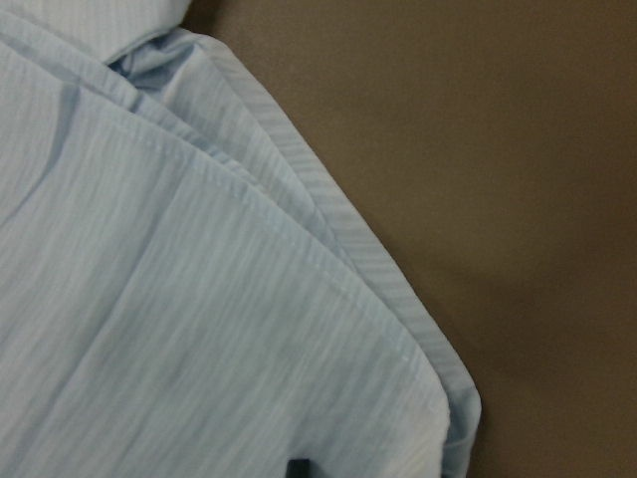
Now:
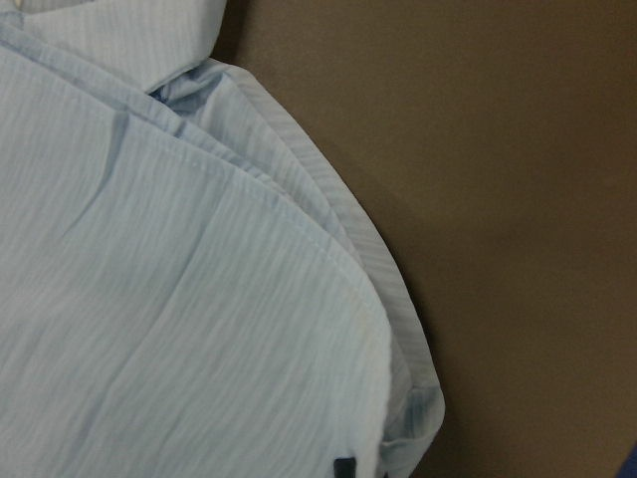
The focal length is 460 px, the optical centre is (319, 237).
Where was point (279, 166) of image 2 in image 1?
[255, 155]
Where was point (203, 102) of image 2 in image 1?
[171, 76]
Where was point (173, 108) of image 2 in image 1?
[136, 83]
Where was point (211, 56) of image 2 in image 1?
[182, 25]
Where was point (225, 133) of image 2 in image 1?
[192, 113]
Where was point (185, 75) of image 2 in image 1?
[151, 44]
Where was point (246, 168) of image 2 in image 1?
[211, 153]
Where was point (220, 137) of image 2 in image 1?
[185, 116]
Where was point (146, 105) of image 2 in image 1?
[101, 76]
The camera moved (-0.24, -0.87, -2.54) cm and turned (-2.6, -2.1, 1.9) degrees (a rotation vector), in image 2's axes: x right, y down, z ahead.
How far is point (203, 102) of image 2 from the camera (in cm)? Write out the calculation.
Same point in image 1: (171, 76)
Lens distortion: small
With the camera's turn undone = (171, 76) rotated by (2.6, 2.1, -1.9) degrees = (181, 59)
Parallax in y = 59 - 102 = -43 px
Pixels from centre = 59 - 237 = -178 px
Depth = (focal length × move down - pixels from centre × move ahead) / parallax = (460 × (-0.87) - (-178) × (-2.54)) / (-43) = (-400.2 - 452.12) / (-43) = -852.32 / (-43) = 19.8 cm
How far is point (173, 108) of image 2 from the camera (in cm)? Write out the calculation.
Same point in image 1: (136, 83)
Lens distortion: small
With the camera's turn undone = (136, 83) rotated by (2.6, 2.1, -1.9) degrees = (147, 68)
Parallax in y = 68 - 108 = -40 px
Pixels from centre = 68 - 237 = -169 px
Depth = (focal length × move down - pixels from centre × move ahead) / parallax = (460 × (-0.87) - (-169) × (-2.54)) / (-40) = (-400.2 - 429.26) / (-40) = -829.46 / (-40) = 20.7 cm
